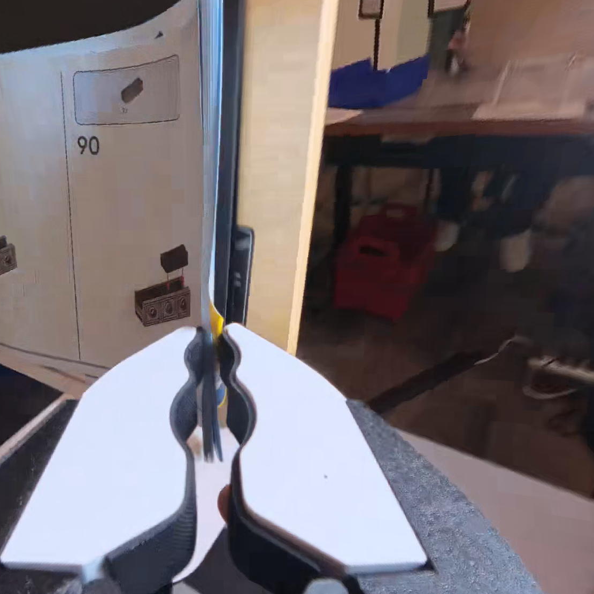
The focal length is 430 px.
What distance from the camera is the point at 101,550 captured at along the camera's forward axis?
0.055 m

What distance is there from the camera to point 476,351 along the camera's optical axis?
1661 mm

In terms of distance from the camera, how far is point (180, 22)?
143 mm

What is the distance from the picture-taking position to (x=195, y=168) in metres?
0.147

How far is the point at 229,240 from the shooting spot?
0.501 ft

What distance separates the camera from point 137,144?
0.506 feet

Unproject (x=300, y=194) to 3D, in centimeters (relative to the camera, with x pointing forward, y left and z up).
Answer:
(14.9, 0.2, 3.2)

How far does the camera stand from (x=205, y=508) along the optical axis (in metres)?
0.297

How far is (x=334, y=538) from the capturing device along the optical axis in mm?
64

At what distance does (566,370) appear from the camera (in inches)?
56.28

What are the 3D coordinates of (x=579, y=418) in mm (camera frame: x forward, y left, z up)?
(1382, -779, -369)
